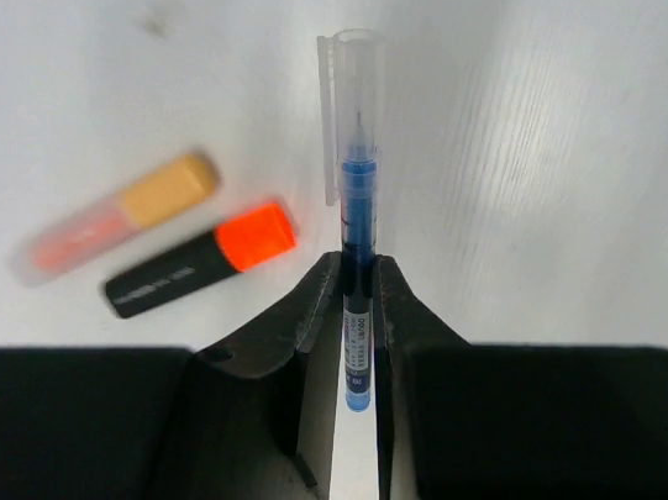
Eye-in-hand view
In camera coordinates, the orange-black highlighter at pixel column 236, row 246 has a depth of 238 mm.
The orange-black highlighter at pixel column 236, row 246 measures 24 mm across.
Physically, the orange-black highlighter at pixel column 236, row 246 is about 104 mm in length.
